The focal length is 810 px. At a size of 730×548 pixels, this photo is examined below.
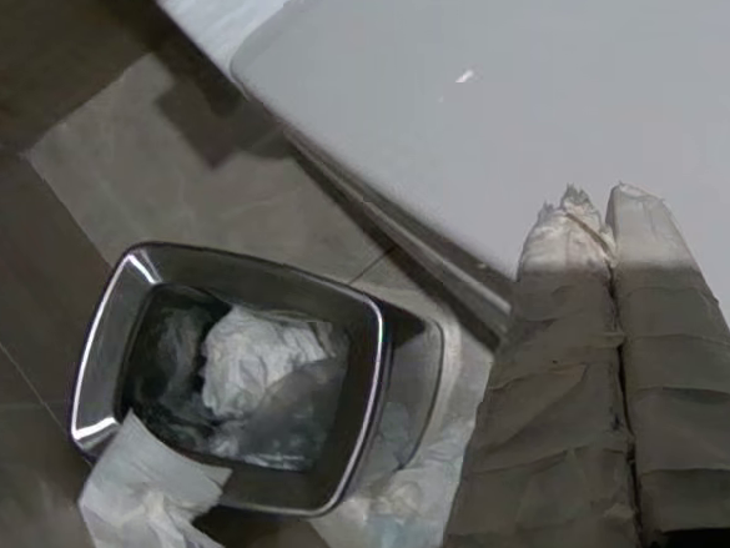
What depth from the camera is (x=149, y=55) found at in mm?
1035

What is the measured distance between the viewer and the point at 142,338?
673 mm

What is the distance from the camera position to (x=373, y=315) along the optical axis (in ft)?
1.991

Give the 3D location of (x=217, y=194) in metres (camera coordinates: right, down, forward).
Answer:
(-0.166, -0.093, 1.001)

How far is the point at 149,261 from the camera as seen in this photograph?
2.121 ft

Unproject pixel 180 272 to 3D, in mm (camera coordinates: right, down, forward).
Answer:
(-134, 0, 648)

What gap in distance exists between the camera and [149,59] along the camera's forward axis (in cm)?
103.6

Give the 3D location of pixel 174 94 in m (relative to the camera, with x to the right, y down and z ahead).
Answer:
(-0.221, -0.214, 1.029)

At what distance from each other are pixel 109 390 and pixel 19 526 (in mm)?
118

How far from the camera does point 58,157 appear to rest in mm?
1041

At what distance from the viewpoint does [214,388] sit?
73.9 cm

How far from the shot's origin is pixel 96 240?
1.019 m

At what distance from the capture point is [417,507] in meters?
0.849
